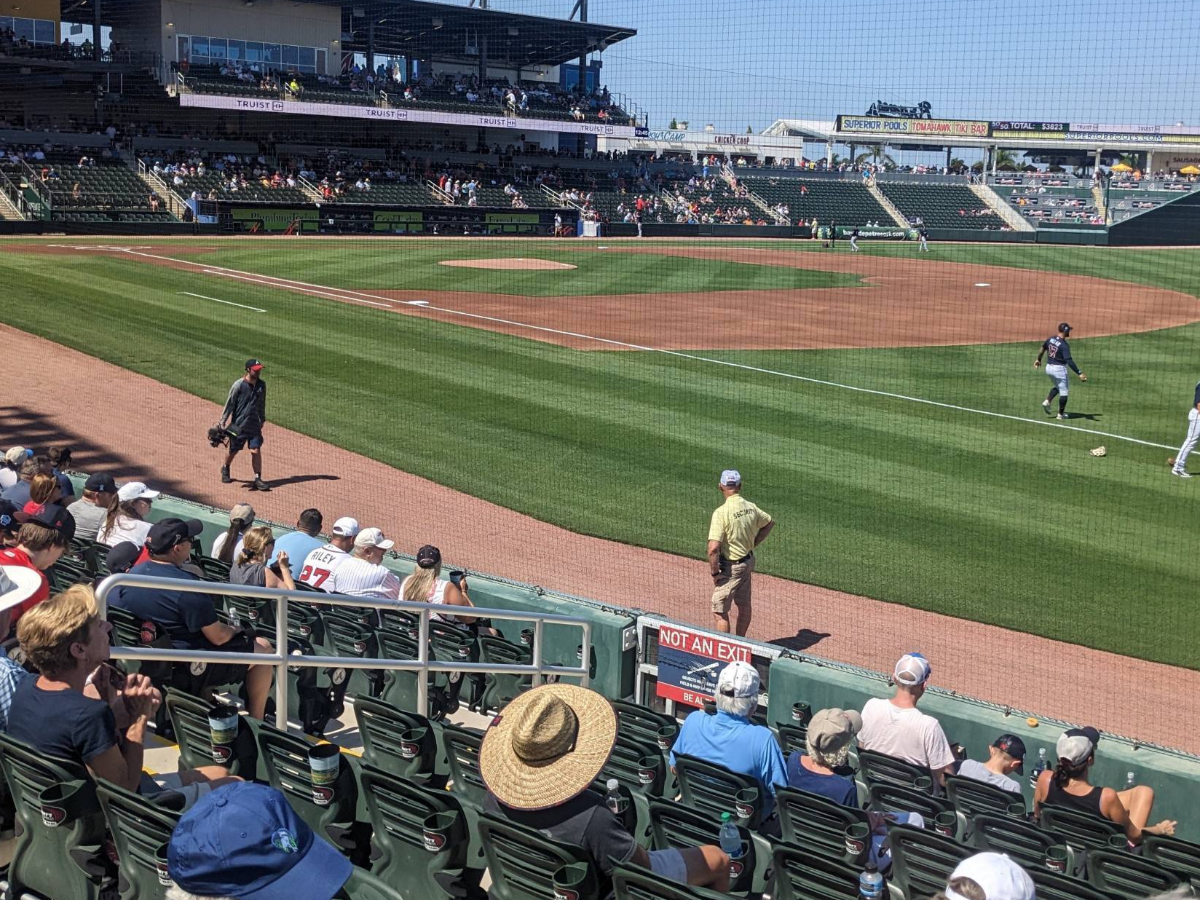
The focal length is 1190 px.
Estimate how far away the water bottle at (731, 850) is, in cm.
456.2
